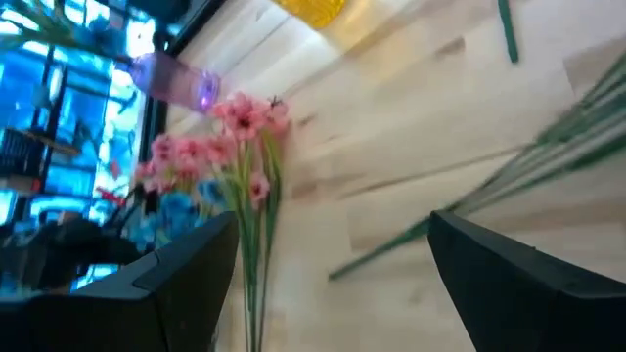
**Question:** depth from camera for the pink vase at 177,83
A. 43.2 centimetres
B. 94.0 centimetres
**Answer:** A

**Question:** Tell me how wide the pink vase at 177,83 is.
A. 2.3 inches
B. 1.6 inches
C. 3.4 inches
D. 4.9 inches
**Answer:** A

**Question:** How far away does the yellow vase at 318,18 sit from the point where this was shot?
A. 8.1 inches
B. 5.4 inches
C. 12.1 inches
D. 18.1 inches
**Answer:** C

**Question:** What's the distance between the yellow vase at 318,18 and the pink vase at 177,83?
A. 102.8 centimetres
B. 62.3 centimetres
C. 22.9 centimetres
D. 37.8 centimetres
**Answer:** C

